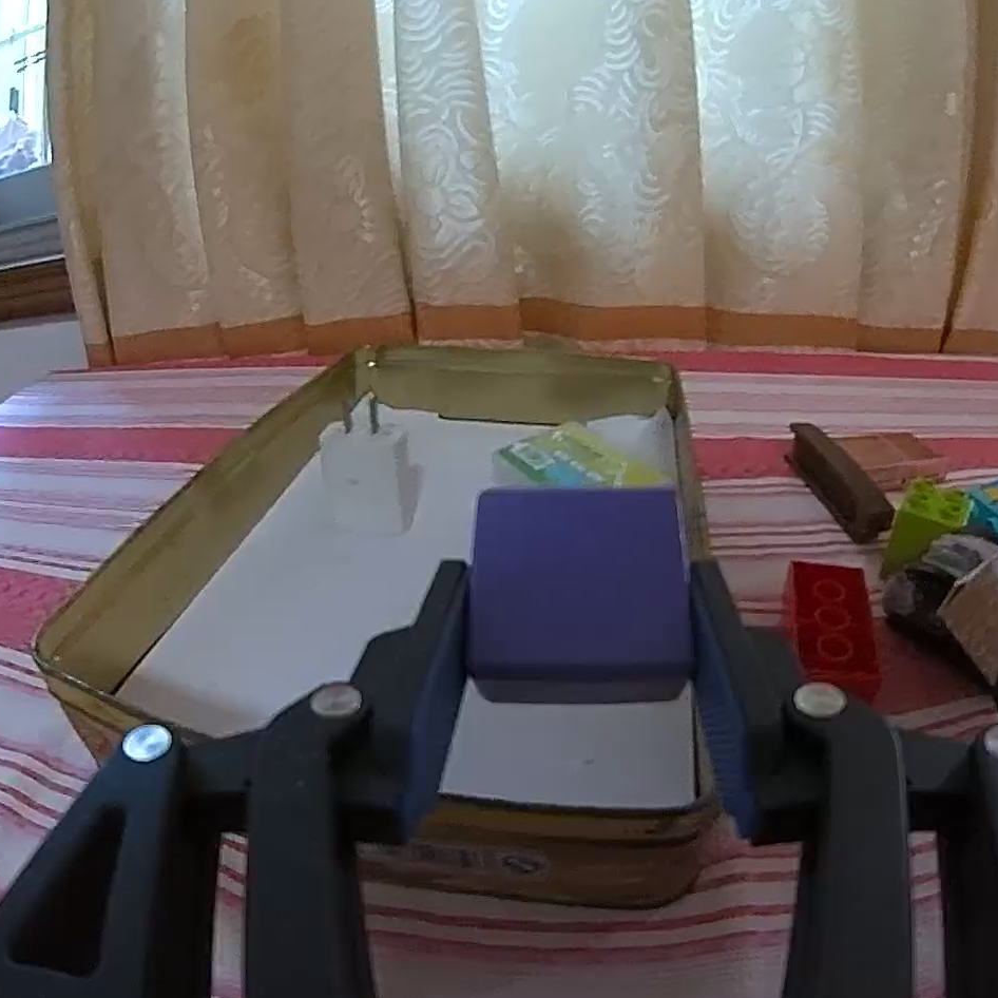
### Quick check: width of the purple box?
a) 2.4 in
b) 0.9 in
c) 1.5 in
c) 1.5 in

### Which is closer: the lime green brick, the purple box?
a) the purple box
b) the lime green brick
a) the purple box

